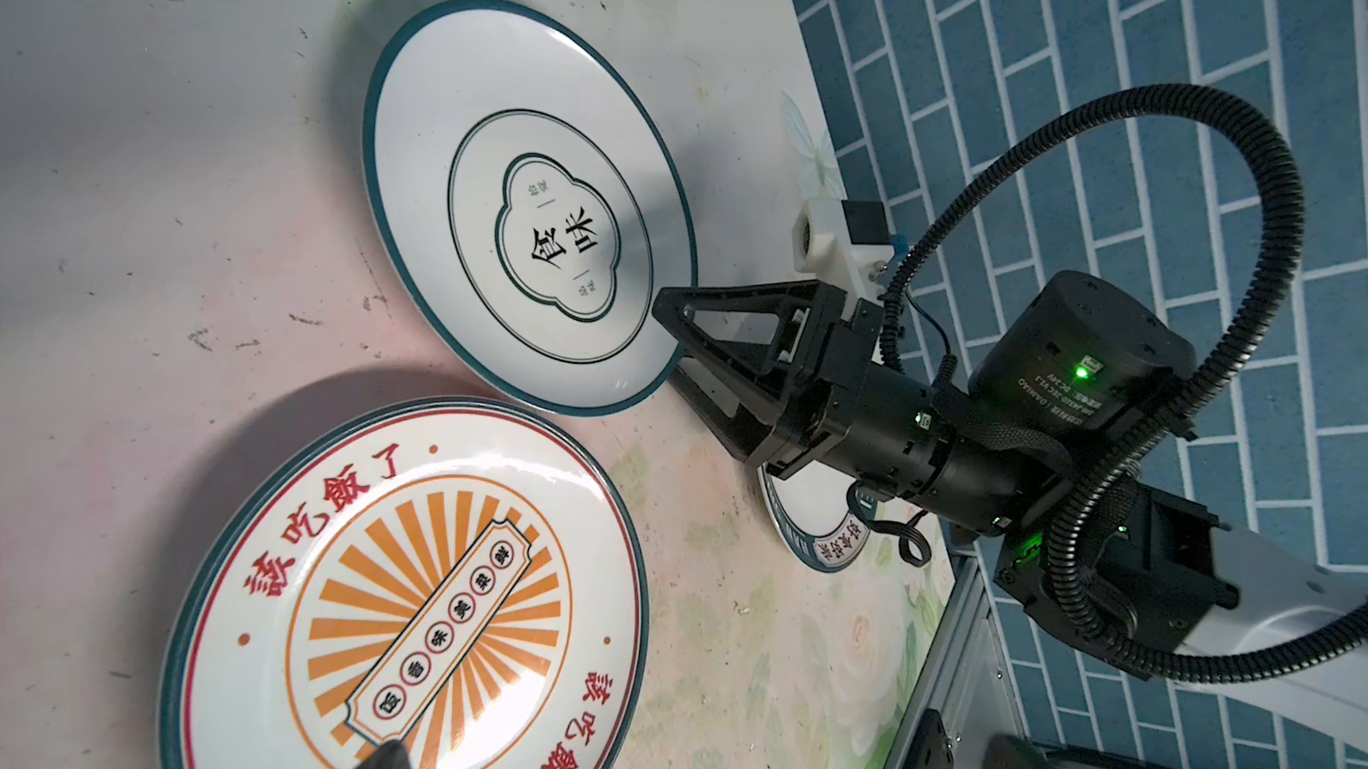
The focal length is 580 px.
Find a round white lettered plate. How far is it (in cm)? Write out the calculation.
Pixel: (421, 591)
Edge pixels: (175, 630), (643, 660)
Apparent size = sqrt((643 - 175)**2 + (660 - 630)**2) = 469 px
Physical size ~ 18.2 cm
Distance from the camera = focal length * physical size / apparent size = 580 * 18.2 / 469 = 22.5 cm
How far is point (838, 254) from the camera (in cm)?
30.4
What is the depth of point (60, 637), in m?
0.160
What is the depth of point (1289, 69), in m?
0.413
